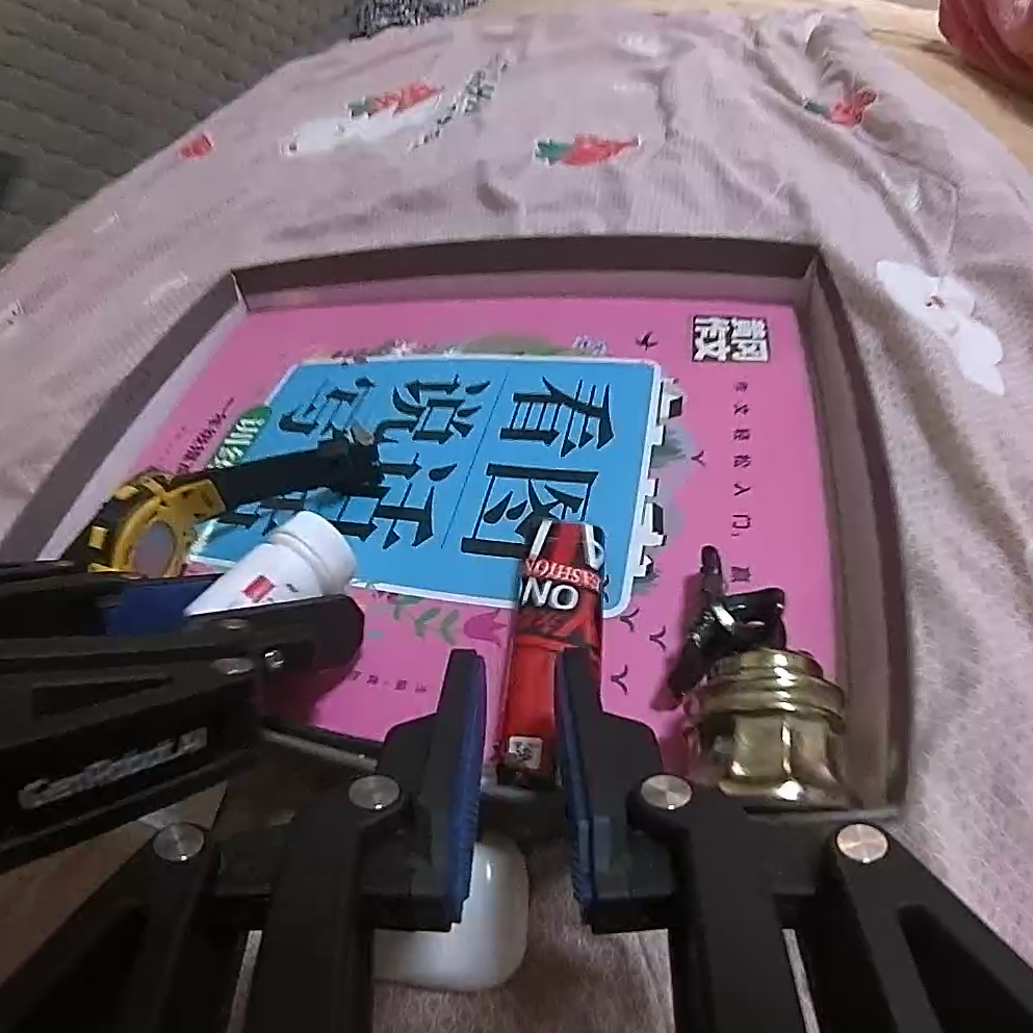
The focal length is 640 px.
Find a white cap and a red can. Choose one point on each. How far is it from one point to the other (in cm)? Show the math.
White cap: pixel (309, 530), depth ≈ 17.1 cm
Red can: pixel (558, 614), depth ≈ 16.4 cm
Offset in the image plane ≈ 7.2 cm
Depth offset = 17.1 - 16.4 = 0.7 cm
Total distance = √(offset in the image plane² + depth offset²) = √(7.2² + 0.7²) = 7.2 cm
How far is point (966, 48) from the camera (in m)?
0.568
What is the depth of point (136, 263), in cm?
40.8
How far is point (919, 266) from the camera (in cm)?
27.9
